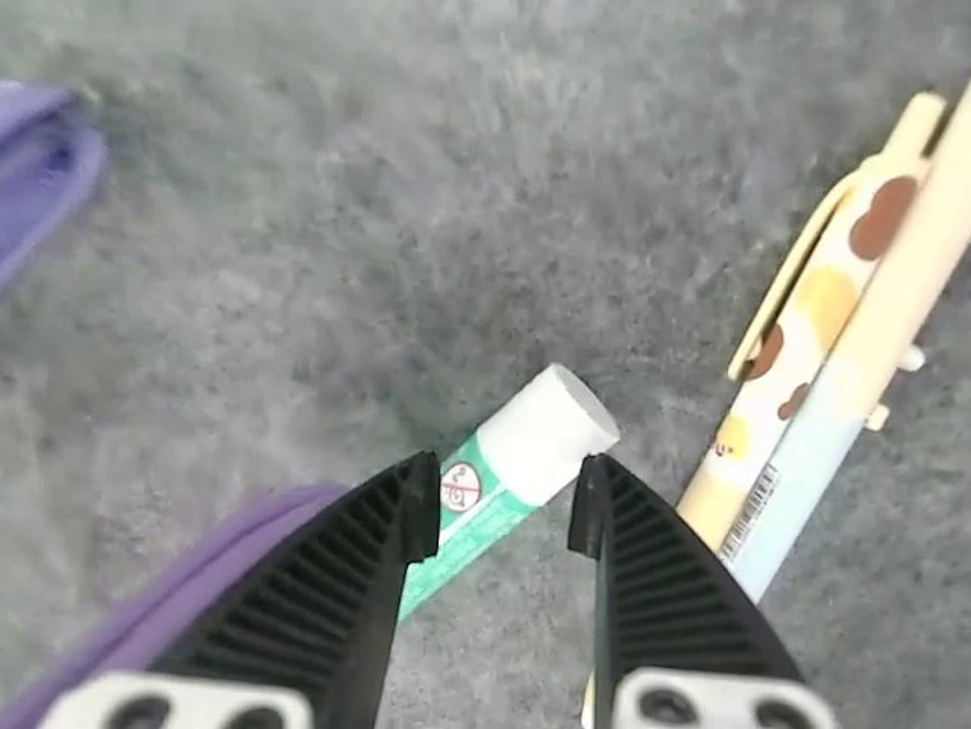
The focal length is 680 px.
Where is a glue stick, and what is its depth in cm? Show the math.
Pixel: (533, 441)
Endpoints: (450, 456), (513, 527)
Apparent size = sqrt((513 - 450)^2 + (527 - 456)^2) = 95 px
Real size: about 1.9 cm
Depth = focal length * real size / apparent size = 680 * 1.9 / 95 = 13.6 cm
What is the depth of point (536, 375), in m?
0.142
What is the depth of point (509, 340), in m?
0.142
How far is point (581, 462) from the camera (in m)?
0.131
